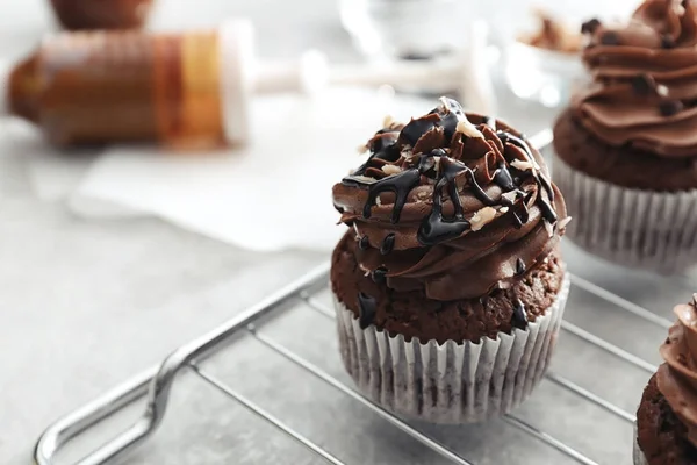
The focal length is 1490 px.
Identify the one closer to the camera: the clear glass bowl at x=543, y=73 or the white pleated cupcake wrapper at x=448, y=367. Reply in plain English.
In this photo, of the clear glass bowl at x=543, y=73 and the white pleated cupcake wrapper at x=448, y=367, the one closer to the camera is the white pleated cupcake wrapper.
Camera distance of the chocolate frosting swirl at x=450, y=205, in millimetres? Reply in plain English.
The camera is separated from the chocolate frosting swirl at x=450, y=205 by 424 mm.
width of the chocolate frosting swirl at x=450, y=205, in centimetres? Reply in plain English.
The true width of the chocolate frosting swirl at x=450, y=205 is 7 cm.
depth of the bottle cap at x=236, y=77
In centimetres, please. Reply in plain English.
From the lens, the bottle cap at x=236, y=77 is about 59 cm away.
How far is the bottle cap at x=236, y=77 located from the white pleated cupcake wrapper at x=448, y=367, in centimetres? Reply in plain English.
The actual distance between the bottle cap at x=236, y=77 and the white pleated cupcake wrapper at x=448, y=367 is close to 20 cm.
